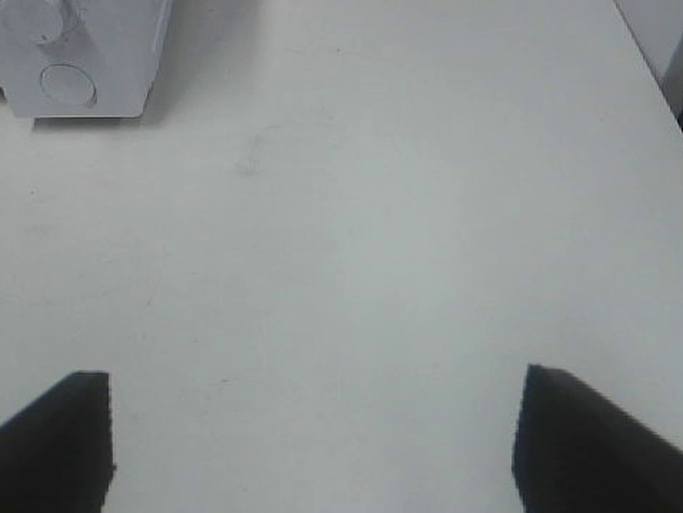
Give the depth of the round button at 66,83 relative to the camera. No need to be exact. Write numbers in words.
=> Forty-nine centimetres.
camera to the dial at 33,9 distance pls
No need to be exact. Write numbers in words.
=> Forty-three centimetres.
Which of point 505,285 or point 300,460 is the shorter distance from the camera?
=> Point 300,460.
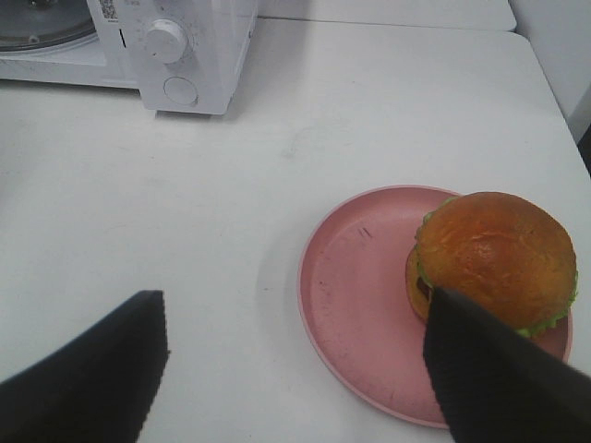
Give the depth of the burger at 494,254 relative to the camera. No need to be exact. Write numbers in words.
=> Twenty-seven centimetres.
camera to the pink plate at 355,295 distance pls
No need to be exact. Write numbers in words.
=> Thirty-nine centimetres.
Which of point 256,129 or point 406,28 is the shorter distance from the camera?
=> Point 256,129.
